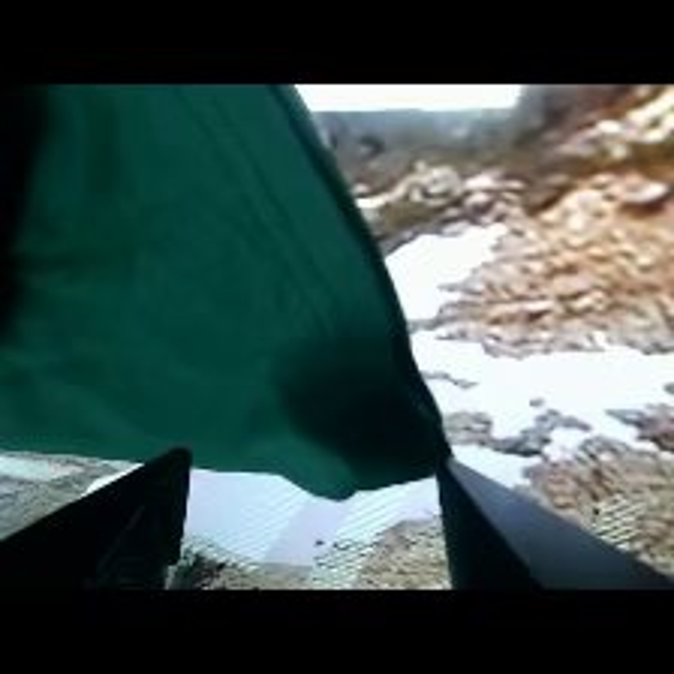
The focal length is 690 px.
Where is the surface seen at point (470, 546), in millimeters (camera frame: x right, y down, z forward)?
(43, 42, 167)

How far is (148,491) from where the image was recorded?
164mm

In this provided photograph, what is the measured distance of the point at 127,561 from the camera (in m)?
0.15

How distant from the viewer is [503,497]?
0.16 meters

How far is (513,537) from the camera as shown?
143 millimetres

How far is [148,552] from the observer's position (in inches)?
6.54

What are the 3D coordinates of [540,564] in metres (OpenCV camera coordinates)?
(0.047, 0.036, 0.132)

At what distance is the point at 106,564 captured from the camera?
0.458 feet

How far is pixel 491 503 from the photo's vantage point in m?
0.16

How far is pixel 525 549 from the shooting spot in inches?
5.43

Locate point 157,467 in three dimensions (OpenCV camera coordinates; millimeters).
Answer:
(-35, 24, 179)

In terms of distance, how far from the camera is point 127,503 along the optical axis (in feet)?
0.51
